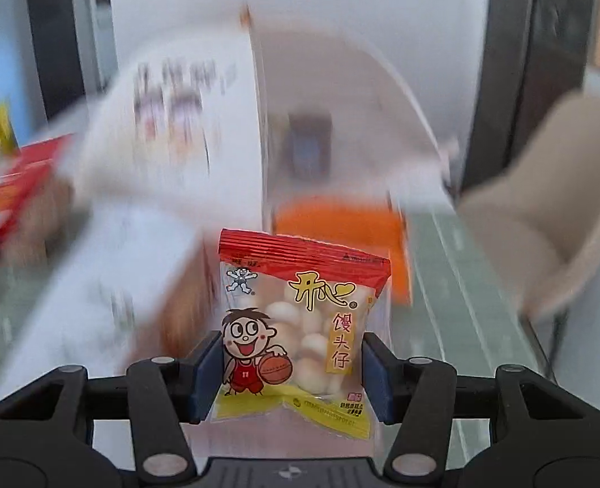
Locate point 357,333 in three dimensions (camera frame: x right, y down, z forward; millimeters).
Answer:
(18, 28, 130)

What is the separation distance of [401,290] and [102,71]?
4389 mm

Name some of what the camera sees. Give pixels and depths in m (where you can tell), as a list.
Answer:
- clear bun-snack packet [300, 306]
- beige chair [561, 211]: 1.039 m
- red packet [12, 188]
- white mesh food cover [227, 114]

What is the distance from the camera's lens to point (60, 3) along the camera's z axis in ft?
9.537

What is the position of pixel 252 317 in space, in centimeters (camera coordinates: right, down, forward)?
(-1.5, 2.3, 13.1)

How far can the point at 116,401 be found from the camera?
0.082m

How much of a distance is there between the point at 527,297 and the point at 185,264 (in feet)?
2.894

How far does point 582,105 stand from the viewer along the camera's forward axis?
975 millimetres

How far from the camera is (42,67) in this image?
2810 millimetres

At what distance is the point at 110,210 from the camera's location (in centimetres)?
58.9

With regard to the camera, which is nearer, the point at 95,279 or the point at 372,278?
the point at 372,278

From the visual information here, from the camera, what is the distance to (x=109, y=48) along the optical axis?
3.633 meters

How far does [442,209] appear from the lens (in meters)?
0.618

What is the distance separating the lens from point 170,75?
0.585m

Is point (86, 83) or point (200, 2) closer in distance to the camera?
point (200, 2)

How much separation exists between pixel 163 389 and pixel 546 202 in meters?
1.279

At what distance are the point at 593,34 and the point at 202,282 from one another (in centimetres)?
134.6

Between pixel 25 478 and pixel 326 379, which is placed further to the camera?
pixel 326 379
